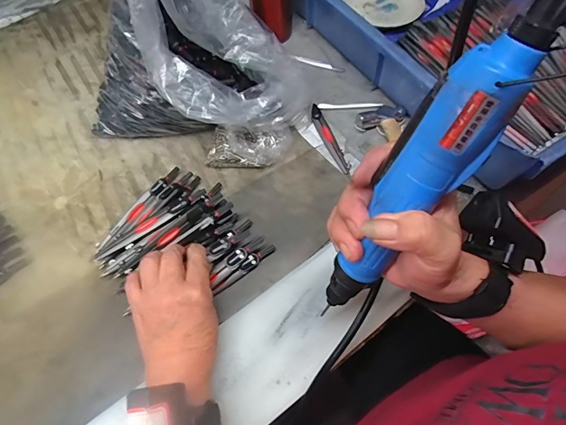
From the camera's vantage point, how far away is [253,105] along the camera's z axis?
0.420 m

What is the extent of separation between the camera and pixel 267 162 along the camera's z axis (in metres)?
0.447

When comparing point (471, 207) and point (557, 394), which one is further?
point (471, 207)

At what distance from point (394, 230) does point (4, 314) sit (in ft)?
1.283

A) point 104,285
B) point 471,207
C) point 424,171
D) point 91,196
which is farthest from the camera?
point 91,196

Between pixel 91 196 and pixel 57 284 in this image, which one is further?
pixel 91 196

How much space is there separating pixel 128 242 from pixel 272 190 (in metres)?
0.164

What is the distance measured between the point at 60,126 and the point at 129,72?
0.458ft

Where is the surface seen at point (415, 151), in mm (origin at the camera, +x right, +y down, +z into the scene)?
(70, -32, 199)

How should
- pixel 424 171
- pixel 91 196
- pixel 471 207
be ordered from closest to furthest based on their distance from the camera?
pixel 424 171 → pixel 471 207 → pixel 91 196

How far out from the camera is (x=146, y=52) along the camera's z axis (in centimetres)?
37.1

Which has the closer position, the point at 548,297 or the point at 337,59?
the point at 548,297

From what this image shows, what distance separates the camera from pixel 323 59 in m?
0.554

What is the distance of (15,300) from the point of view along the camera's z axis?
0.383m

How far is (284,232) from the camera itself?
0.412 meters

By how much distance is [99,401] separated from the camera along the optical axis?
0.339 metres

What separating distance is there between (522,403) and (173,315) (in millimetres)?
244

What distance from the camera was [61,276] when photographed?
0.392 meters

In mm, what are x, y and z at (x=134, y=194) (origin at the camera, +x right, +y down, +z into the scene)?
(-174, -21, 438)

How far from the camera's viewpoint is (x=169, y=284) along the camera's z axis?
308 mm

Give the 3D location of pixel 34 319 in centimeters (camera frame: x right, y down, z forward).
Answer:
(-24.9, 10.6, 37.5)

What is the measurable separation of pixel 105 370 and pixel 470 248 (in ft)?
1.107

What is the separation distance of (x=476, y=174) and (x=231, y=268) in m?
0.294
